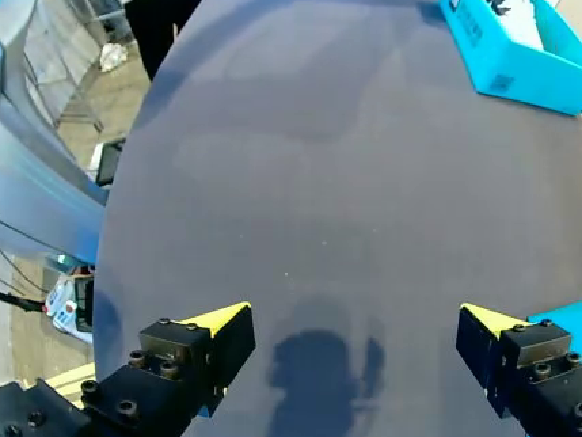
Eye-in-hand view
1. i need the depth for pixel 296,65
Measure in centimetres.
46.3 centimetres
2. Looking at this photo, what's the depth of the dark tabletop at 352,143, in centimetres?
39.7 centimetres
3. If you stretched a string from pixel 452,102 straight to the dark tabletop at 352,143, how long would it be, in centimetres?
20.9 centimetres
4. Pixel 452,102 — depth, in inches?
16.1 inches
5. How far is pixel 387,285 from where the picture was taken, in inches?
12.9 inches
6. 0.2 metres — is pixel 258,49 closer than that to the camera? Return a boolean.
False
